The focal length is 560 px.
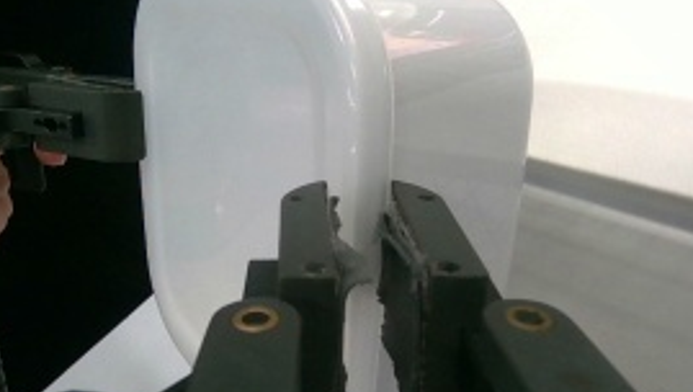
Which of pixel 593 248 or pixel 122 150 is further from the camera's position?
pixel 593 248

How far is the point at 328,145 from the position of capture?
0.116 meters

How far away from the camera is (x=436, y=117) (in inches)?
5.22

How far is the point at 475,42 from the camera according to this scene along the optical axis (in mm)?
146

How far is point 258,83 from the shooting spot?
0.142 metres

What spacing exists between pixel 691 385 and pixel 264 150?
28.6cm

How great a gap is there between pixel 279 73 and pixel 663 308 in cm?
31.2

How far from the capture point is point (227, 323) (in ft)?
0.217

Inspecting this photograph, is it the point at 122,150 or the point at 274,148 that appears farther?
the point at 122,150

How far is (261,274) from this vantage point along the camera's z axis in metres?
0.087

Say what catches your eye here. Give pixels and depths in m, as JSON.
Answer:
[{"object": "tub", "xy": [256, 109], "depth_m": 0.147}]

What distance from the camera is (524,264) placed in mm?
408

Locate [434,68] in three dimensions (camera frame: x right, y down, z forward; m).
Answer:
(0.020, -0.029, 0.130)

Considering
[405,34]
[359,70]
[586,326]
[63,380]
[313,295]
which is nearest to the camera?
[313,295]

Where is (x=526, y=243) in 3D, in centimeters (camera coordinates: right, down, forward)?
(13.1, 3.5, 42.0)

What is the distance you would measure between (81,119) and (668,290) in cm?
34.2

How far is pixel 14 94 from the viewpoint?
0.193 m

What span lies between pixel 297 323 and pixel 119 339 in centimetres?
53.5
